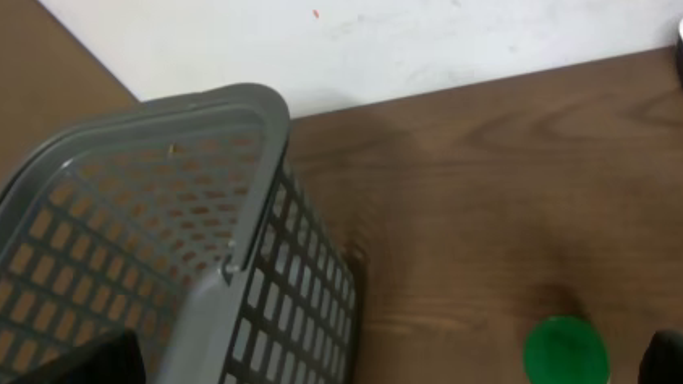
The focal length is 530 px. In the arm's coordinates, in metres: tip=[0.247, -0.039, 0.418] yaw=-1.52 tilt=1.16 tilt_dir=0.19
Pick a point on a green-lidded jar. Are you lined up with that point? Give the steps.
Green-lidded jar: pixel (565, 350)
Going straight down, the gripper lands: below the picture
Offset right in the picture ≈ 0.037 m
Offset up in the picture ≈ 0.118 m
Picture right, in the arm's axes = (cos(yaw), sin(yaw)) = (cos(-1.52), sin(-1.52)) = (0.051, -0.999)
Picture up, in the arm's axes = (-sin(yaw), cos(yaw)) = (0.999, 0.051)
Move = offset right * picture right + offset up * picture up = 0.037 * (0.051, -0.999) + 0.118 * (0.999, 0.051) = (0.120, -0.031) m
New position = tip + move = (0.247, -0.039) + (0.120, -0.031) = (0.367, -0.070) m
Distance to move = sqrt(0.120^2 + (-0.031)^2) = 0.124 m
Lined up (within 0.02 m)? 0.124 >= 0.02, so no
